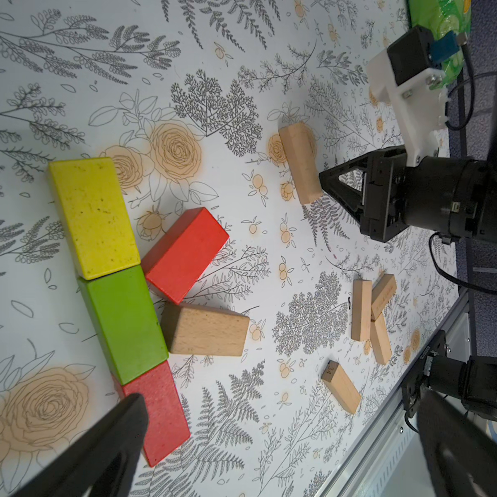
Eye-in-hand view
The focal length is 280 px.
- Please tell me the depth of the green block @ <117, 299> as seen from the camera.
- Roughly 159 millimeters
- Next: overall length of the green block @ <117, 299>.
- Roughly 60 millimeters
